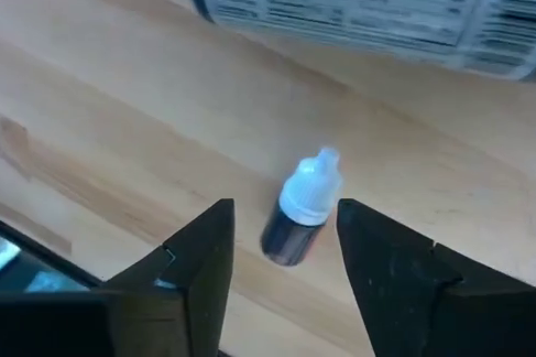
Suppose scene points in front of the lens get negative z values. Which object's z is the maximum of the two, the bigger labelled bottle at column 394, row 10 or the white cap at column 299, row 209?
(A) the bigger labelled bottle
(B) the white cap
A
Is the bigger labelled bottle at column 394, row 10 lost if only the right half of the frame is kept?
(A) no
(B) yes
A
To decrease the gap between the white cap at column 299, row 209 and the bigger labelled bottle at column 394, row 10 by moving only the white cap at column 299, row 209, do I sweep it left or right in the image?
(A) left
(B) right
B
